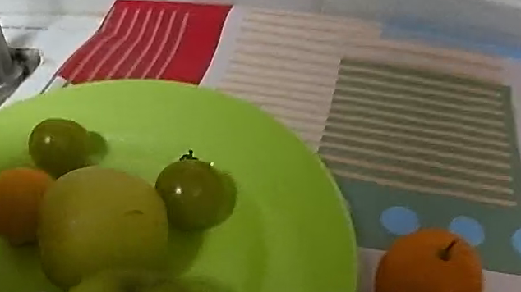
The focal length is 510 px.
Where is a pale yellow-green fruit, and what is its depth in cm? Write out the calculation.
Pixel: (103, 228)
Opposite edges: (37, 236), (163, 207)
Size in pixels = sqrt((163 - 37)^2 + (236 - 207)^2) = 129 px
Physical size ≈ 4.6 cm
Depth = focal length * physical size / size in pixels = 510 * 4.6 / 129 = 18.2 cm
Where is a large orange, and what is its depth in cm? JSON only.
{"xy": [429, 283], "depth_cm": 15.1}
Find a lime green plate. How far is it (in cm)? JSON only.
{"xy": [288, 179], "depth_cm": 21.0}
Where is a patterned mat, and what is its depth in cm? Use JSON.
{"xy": [427, 130], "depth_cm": 24.5}
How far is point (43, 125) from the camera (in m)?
0.234
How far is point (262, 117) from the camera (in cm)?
23.6
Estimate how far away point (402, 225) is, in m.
0.206
